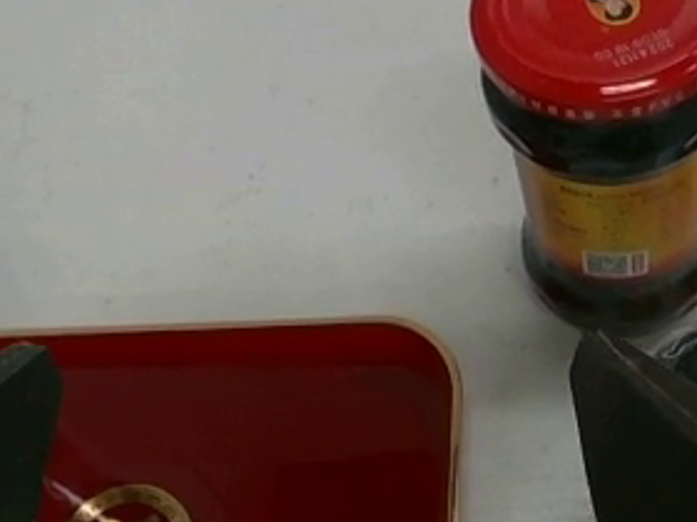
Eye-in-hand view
Is it the spot at pixel [469, 294] or the spot at pixel [392, 58] that's closer to the camera? Answer: the spot at pixel [469, 294]
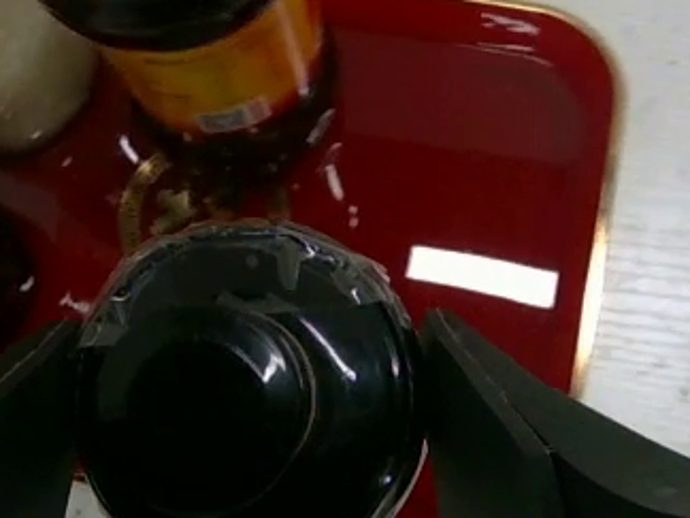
Is it the spot at pixel [331, 250] or the spot at pixel [495, 54] that's closer to the camera? Answer: the spot at pixel [331, 250]
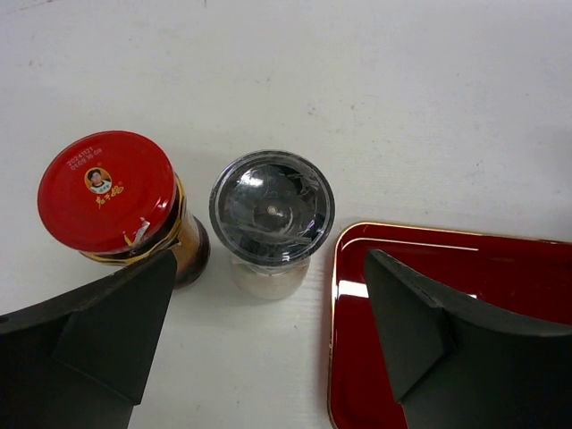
Is it the spot at pixel [112, 142] or the spot at pixel [80, 324] that's closer to the camera? Answer: the spot at pixel [80, 324]
